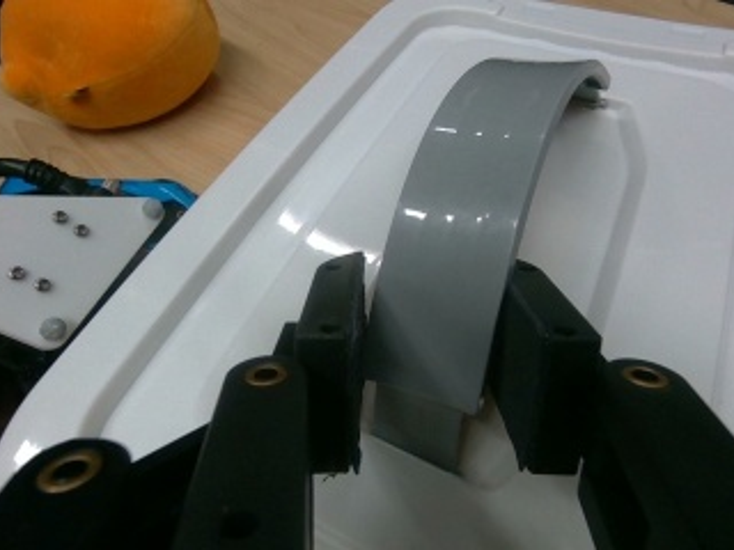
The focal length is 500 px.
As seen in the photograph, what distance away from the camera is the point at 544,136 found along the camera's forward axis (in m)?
0.09

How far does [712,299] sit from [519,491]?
66mm

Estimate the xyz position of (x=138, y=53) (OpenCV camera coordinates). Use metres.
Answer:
(-0.149, -0.145, 0.326)

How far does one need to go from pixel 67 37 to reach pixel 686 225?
364 mm

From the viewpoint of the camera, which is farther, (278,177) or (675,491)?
(278,177)

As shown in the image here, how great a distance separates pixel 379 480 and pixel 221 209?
3.77 inches

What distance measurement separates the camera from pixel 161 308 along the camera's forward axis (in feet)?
0.46

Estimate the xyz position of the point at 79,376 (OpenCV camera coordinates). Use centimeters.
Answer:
(-7.5, 2.7, 13.1)

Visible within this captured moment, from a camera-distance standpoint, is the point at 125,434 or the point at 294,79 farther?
the point at 294,79

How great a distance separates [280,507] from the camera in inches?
1.89

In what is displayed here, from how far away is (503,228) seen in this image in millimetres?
88

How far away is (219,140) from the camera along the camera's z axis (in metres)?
0.36

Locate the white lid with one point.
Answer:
(693, 230)

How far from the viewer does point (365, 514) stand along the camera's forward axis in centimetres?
9.3

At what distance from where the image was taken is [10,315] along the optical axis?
145 millimetres

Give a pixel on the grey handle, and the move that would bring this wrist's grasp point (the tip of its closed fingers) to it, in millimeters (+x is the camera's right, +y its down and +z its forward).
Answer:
(471,246), offset (8, -12, -23)

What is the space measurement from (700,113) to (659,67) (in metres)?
0.03

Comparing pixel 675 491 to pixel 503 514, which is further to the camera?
pixel 503 514

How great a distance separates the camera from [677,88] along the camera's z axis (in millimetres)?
170
